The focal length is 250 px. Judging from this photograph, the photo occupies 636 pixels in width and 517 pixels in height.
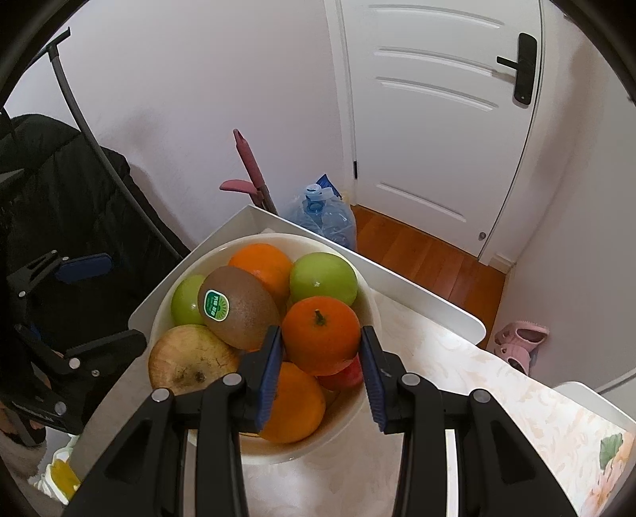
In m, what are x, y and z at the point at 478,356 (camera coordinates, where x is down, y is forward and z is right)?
(0.071, 0.165, 0.134)

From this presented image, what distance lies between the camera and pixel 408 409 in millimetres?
66

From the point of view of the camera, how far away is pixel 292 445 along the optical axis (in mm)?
129

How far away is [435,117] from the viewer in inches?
28.49

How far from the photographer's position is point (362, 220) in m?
1.32

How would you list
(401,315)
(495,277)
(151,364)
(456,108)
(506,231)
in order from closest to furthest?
(151,364) < (401,315) < (456,108) < (506,231) < (495,277)

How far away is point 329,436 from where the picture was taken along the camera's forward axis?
5.01 inches

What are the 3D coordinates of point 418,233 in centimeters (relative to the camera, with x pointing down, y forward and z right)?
(-20.6, 121.4, 53.2)

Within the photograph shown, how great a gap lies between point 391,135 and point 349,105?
23.5cm

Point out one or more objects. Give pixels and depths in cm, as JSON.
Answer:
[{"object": "green sticker", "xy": [216, 306], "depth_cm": 14.3}, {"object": "white bowl", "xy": [254, 449], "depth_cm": 13.1}]

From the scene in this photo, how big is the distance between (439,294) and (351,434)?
1.00m

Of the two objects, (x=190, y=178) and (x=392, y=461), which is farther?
(x=190, y=178)

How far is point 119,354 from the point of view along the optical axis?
0.306ft

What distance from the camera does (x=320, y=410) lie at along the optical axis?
13.6 cm

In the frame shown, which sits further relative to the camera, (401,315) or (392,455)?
(401,315)

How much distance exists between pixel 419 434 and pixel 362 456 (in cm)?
12.9

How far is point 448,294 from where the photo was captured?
0.99 m

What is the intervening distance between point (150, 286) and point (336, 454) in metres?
0.50
